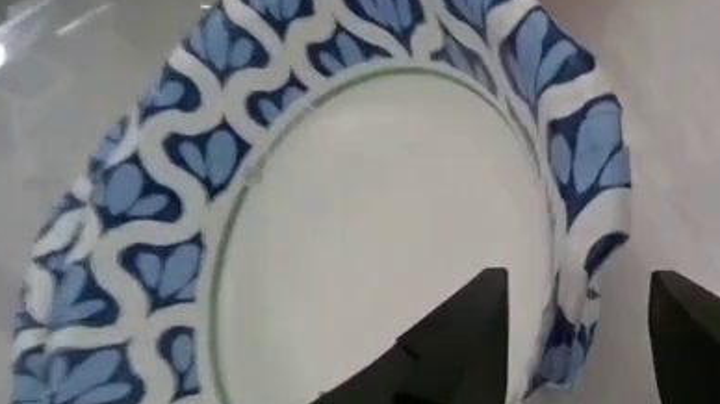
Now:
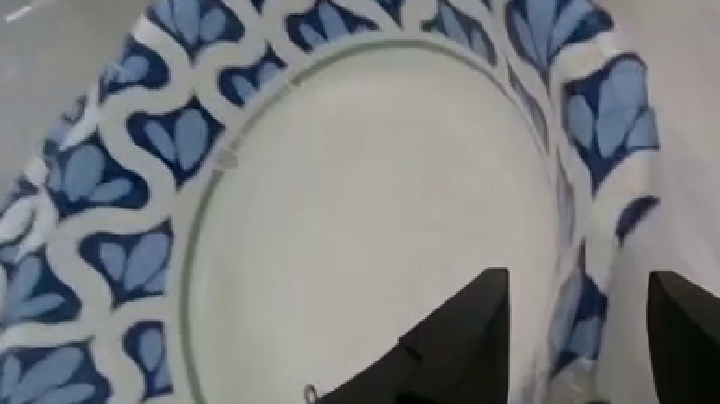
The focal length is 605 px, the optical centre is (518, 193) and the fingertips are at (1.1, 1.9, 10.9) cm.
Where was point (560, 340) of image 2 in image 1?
[536, 363]
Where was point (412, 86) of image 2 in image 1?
[425, 104]
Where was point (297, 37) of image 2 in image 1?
[318, 64]
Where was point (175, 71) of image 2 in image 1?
[207, 95]
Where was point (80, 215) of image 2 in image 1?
[121, 228]
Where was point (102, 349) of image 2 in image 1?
[139, 351]
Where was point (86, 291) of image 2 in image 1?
[124, 298]
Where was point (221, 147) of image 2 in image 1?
[249, 164]
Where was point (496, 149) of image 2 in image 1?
[501, 166]
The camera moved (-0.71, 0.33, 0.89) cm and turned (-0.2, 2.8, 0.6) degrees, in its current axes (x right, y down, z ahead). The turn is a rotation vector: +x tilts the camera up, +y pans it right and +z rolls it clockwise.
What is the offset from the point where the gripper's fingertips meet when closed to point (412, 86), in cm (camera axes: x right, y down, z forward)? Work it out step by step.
Same point in image 1: (425, 104)
Lens distortion: small, but the parallax is too slight for a reliable depth
Estimated depth ≈ 21.0 cm
Right of the camera = (x - centre x) * depth / focal length = (412 - 518) * 21.0 / 605 = -3.7 cm
Down from the camera = (y - centre y) * depth / focal length = (86 - 193) * 21.0 / 605 = -3.7 cm
Offset = (right, down, depth) - fingertips = (-3.7, -3.7, 21.0) - (1.1, 1.9, 10.9) = (-4.8, -5.6, 10.1) cm
Is that point where the fingertips would close? no
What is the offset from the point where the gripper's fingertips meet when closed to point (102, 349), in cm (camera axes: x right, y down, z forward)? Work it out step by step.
Same point in image 1: (139, 351)
Lens distortion: small
Corrected for the turn = (139, 351) rotated by (0.2, -2.8, -0.6) degrees = (99, 358)
Disparity in y = 358 - 349 = 9 px, too small to triangulate
Estimated depth ≈ 18.3 cm
Right of the camera = (x - centre x) * depth / focal length = (102 - 518) * 18.3 / 605 = -12.6 cm
Down from the camera = (y - centre y) * depth / focal length = (349 - 193) * 18.3 / 605 = 4.7 cm
Offset = (right, down, depth) - fingertips = (-12.6, 4.7, 18.3) - (1.1, 1.9, 10.9) = (-13.7, 2.8, 7.4) cm
Is that point where the fingertips would close? no
